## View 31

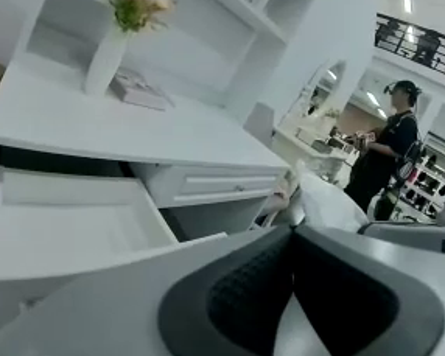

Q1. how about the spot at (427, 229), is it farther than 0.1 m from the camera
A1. Yep.

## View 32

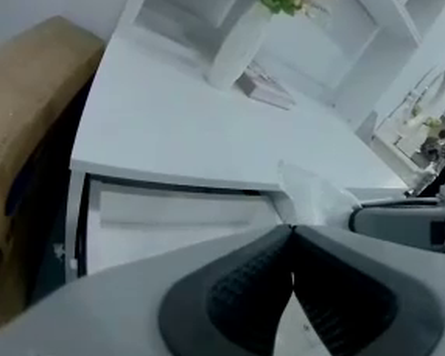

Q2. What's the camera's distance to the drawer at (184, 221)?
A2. 0.49 m.

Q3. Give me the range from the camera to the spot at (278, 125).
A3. 0.56 m.

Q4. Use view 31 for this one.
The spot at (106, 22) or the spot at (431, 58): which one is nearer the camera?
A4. The spot at (106, 22).

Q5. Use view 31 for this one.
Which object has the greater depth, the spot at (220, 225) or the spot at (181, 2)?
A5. The spot at (220, 225).

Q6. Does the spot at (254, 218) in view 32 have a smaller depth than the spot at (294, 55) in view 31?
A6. Yep.

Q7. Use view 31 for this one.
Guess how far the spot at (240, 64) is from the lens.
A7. 1.29 m.

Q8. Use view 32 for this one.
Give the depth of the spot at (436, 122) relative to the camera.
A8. 1.61 m.

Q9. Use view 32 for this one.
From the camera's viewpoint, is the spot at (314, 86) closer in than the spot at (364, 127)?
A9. Yep.

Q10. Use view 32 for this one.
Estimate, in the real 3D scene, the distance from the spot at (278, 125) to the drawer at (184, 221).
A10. 0.31 m.

